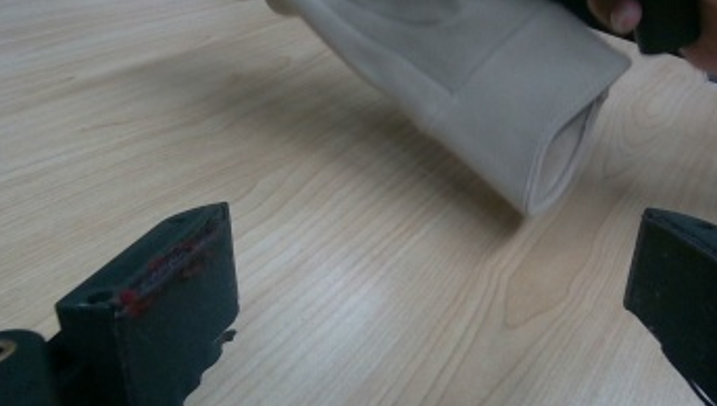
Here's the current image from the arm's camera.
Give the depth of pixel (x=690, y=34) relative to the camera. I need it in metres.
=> I'd estimate 0.182 metres.
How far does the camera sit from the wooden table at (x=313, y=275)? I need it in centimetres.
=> The depth is 18.1 centimetres.
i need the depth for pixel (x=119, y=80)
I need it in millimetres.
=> Looks like 287 millimetres.
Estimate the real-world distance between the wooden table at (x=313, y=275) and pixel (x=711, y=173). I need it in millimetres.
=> That's roughly 243 millimetres.
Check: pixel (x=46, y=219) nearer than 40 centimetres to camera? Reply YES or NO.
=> YES
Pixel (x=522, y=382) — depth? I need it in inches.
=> 5.9 inches from the camera.
